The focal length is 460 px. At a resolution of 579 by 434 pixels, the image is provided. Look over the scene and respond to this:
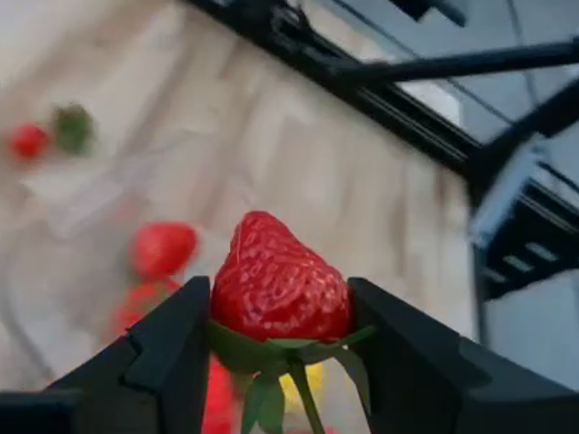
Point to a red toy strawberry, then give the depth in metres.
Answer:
[278,287], 0.090 metres

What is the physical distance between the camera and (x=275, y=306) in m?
0.088

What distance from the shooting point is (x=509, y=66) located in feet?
1.923

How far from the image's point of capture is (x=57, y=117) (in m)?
0.333

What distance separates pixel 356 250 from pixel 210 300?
393 millimetres

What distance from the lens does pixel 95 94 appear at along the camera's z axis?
39.6 cm

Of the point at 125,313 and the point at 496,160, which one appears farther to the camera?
the point at 496,160

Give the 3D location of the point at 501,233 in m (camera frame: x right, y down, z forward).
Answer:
(0.308, 0.024, 0.721)

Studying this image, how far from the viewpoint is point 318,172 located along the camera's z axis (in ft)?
1.667

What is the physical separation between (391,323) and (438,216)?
530mm

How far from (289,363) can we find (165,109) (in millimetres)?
387

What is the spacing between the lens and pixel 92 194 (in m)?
0.346

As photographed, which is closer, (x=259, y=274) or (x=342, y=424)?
(x=259, y=274)

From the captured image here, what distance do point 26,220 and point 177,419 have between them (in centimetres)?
29.5

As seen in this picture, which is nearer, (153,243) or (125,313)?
(125,313)

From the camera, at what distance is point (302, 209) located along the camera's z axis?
0.467 meters

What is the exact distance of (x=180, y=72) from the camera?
47.0cm

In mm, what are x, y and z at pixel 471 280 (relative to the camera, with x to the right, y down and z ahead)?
(205, 73, 556)
